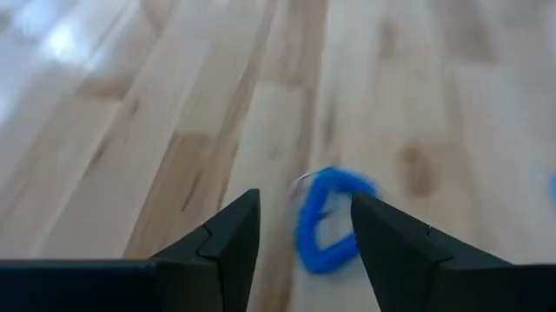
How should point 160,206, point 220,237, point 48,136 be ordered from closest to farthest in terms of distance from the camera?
point 220,237, point 160,206, point 48,136

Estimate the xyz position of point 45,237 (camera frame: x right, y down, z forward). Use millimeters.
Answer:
(-127, 43, 150)

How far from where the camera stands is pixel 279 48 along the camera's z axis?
8.81 inches

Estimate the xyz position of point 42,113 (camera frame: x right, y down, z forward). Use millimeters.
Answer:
(-165, -32, 193)

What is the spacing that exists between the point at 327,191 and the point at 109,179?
0.422 feet

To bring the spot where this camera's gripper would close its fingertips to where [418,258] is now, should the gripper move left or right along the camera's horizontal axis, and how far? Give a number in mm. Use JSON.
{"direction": "right", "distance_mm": 21}

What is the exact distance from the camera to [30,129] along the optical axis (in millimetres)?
186

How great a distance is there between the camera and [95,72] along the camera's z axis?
213mm

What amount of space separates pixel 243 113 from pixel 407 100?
114 mm

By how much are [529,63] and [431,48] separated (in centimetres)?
7.2

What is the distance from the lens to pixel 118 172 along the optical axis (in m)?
0.170

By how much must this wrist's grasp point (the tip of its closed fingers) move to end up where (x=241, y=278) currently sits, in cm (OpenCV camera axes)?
(-2.1, 1.4, -3.2)

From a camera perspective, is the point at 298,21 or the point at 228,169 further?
the point at 298,21

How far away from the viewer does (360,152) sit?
175 mm

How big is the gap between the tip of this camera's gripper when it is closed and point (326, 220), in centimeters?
4.8

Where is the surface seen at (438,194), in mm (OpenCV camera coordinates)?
(91, 21, 160)

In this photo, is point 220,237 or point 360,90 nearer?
point 220,237

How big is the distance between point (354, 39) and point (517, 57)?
126 millimetres

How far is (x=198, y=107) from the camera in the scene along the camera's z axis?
19.4 cm

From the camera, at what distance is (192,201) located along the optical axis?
160 mm

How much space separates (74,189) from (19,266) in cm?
15.6

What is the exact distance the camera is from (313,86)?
0.666 ft

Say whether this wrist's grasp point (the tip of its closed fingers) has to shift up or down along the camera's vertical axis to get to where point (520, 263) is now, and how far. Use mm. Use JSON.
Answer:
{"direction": "down", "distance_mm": 34}

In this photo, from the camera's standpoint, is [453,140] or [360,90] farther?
[360,90]

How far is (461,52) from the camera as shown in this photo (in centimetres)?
22.0

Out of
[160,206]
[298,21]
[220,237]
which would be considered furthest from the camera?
[298,21]

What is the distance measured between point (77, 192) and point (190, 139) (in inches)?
2.81
